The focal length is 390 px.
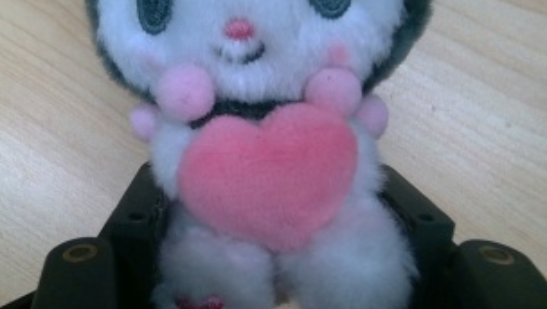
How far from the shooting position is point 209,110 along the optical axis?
0.198 feet

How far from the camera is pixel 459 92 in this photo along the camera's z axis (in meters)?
0.179

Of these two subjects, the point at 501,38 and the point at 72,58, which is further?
the point at 501,38

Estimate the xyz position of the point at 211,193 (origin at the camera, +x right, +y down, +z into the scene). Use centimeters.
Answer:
(-0.9, 0.6, 5.6)

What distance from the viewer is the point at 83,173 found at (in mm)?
160

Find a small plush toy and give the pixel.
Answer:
(260,126)

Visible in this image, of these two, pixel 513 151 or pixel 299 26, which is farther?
pixel 513 151

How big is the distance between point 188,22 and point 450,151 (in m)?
0.152

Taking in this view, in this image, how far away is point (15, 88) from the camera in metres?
0.158

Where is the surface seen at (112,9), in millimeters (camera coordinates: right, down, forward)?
(-25, -22, 59)

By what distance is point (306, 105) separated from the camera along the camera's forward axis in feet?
0.194

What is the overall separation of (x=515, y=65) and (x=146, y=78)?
6.90 inches

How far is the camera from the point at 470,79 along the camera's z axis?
0.589 feet

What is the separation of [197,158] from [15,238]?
0.477ft

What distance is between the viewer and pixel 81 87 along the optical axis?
161mm

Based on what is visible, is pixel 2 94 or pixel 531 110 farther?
pixel 531 110

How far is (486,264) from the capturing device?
0.069 metres

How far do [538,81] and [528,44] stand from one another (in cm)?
1.7
